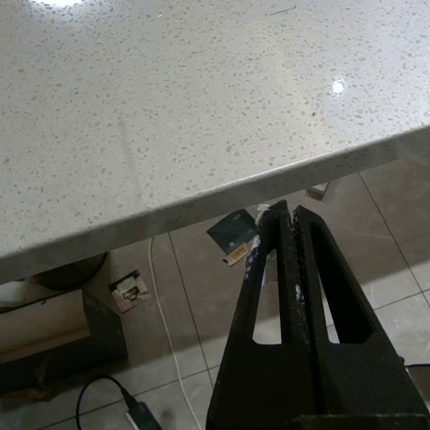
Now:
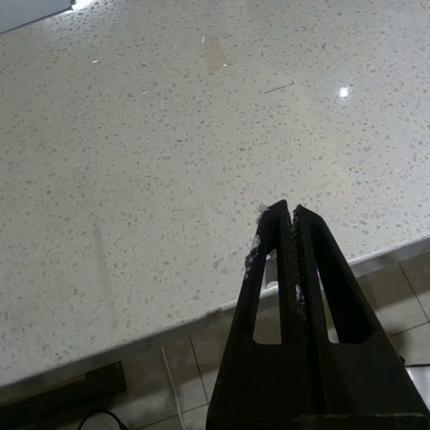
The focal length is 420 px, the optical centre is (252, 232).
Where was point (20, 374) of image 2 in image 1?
[55, 235]
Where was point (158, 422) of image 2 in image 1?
[159, 387]
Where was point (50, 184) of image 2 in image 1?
[78, 87]
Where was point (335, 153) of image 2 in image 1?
[333, 62]
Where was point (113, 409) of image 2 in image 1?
[115, 375]
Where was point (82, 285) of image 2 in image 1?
[109, 166]
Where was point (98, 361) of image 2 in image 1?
[123, 231]
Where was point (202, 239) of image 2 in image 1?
[216, 129]
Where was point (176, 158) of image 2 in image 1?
[191, 66]
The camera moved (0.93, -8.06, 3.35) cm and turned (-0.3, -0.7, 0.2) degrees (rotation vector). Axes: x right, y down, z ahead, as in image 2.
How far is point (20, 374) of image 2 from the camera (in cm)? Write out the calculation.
Match in image 1: (55, 235)
Lens distortion: small
Without the rotation = (55, 235) rotated by (0.3, 0.7, -0.2) degrees = (61, 233)
Parallax in y = 233 − 374 = -141 px
Pixels from centre = 233 − 232 = 1 px
Depth = (focal length × move down − pixels from centre × move ahead) / parallax = (420 × (-8.06) − 1 × 3.35) / (-141) = (-3385.2 − 3.35) / (-141) = -3388.55 / (-141) = 24.0 cm
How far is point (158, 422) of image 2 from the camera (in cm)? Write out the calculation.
Match in image 1: (159, 387)
Lens distortion: small
Without the rotation = (159, 387) rotated by (0.3, 0.7, -0.2) degrees = (165, 384)
Parallax in y = 384 − 422 = -38 px
Pixels from centre = 384 − 232 = 152 px
Depth = (focal length × move down − pixels from centre × move ahead) / parallax = (420 × (-8.06) − 152 × 3.35) / (-38) = (-3385.2 − 509.2) / (-38) = -3894.4 / (-38) = 102.5 cm
